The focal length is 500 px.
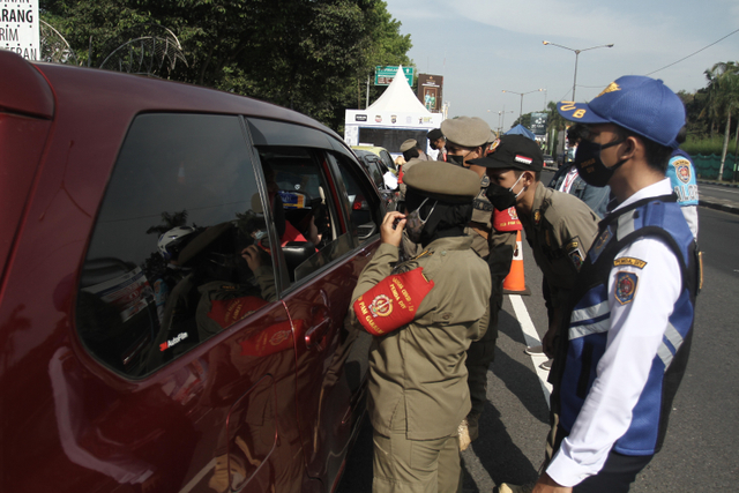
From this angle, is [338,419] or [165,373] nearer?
[165,373]

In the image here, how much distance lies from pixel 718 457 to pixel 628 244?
2.47 m

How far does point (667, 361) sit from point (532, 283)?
18.8ft

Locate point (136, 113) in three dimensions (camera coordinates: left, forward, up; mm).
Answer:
(518, 1120, 295)

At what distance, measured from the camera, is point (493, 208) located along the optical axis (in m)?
3.11

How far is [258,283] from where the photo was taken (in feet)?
4.97

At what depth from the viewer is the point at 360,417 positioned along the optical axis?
8.29 feet

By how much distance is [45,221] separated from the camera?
864 millimetres

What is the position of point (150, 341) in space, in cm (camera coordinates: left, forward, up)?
(47, 107, -20)

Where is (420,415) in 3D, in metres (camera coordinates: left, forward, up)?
(-0.18, 1.81, -0.61)

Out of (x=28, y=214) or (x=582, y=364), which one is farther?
(x=582, y=364)

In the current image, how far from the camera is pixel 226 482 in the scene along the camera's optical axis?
3.90 ft

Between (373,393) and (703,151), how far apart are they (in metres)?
50.0

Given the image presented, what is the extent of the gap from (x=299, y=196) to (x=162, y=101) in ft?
6.66

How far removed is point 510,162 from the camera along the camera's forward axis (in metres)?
2.68

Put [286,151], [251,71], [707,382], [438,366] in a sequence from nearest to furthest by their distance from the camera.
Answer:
[438,366]
[286,151]
[707,382]
[251,71]

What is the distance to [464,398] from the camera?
78.1 inches

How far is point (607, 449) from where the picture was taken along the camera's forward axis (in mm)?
1291

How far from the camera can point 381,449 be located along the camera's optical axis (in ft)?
6.09

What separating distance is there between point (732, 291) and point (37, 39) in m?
8.16

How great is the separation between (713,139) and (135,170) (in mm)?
52304

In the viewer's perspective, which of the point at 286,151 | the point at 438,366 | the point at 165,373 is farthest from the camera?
the point at 286,151

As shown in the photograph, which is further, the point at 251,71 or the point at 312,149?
the point at 251,71
